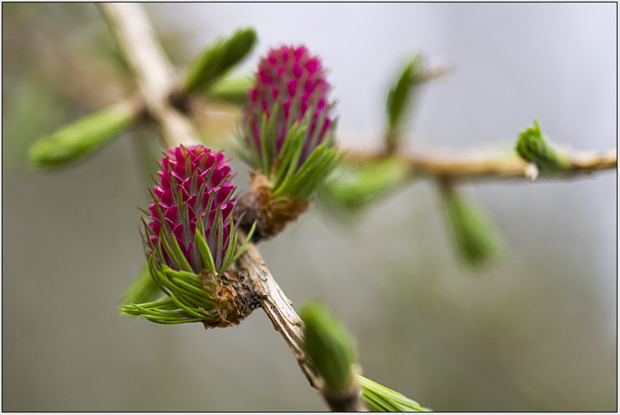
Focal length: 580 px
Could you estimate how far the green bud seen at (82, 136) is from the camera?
57 mm
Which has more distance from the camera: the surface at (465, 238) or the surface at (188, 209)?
the surface at (465, 238)
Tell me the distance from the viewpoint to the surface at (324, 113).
44 mm
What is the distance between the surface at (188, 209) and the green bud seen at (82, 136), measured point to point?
25 mm
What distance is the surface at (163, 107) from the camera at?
63 mm
